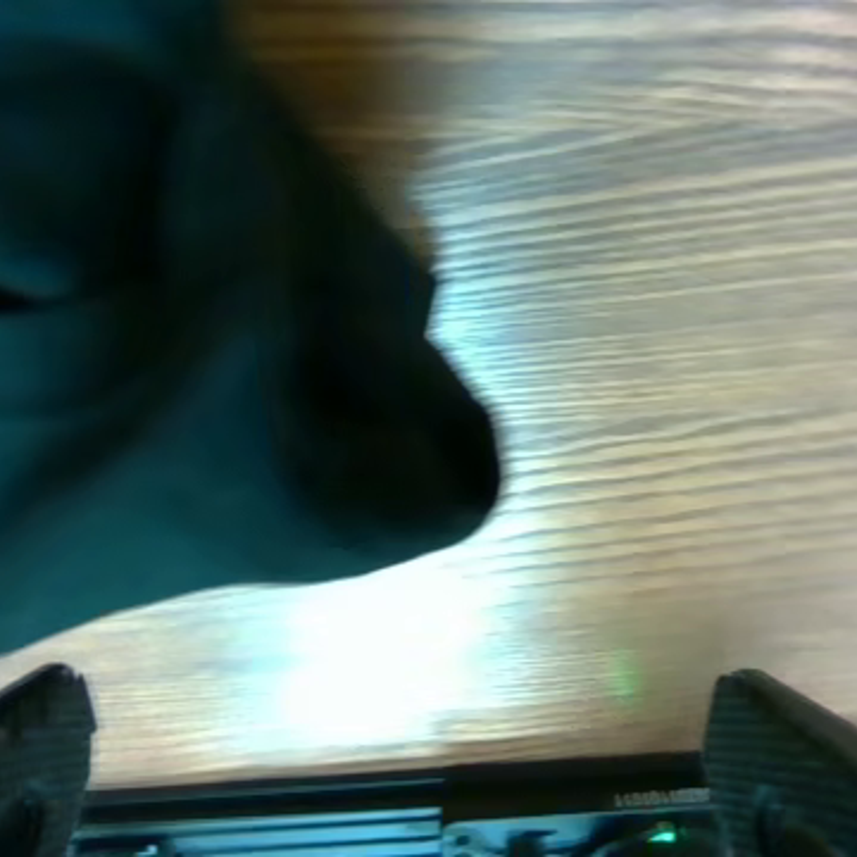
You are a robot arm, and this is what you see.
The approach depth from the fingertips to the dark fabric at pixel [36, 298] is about 4.1 inches.
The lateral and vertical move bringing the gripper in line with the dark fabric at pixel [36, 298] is 3.4 inches left and 0.9 inches up.
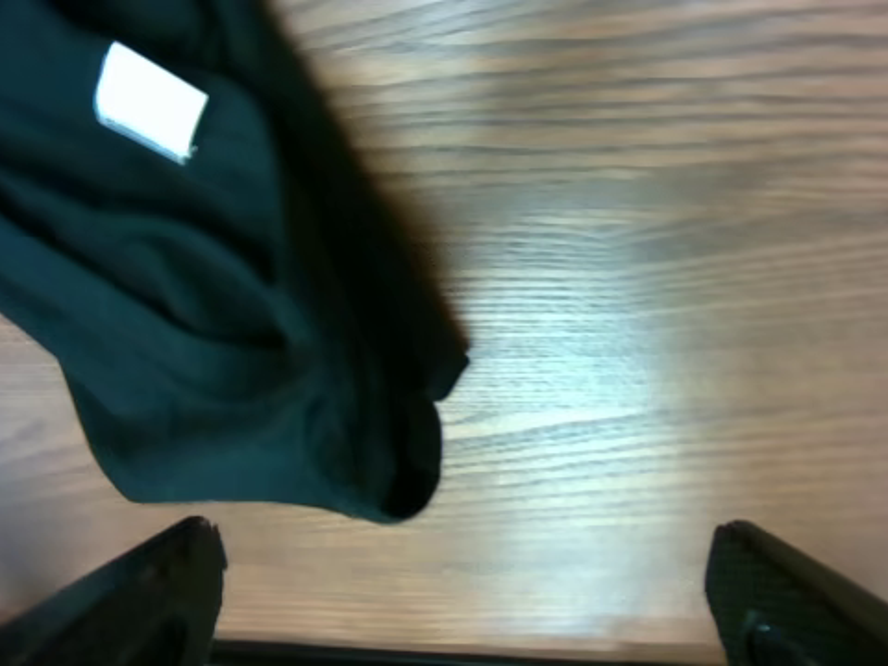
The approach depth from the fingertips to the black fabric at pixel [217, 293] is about 5.8 inches.
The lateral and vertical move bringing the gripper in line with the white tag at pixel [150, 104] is 4.4 inches left and 2.2 inches up.
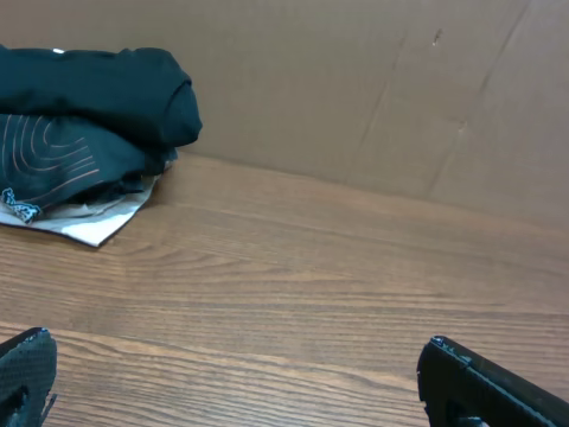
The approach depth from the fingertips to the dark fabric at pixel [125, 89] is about 12.7 inches.
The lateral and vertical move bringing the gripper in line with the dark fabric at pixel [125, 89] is 4.5 inches left and 0.6 inches up.
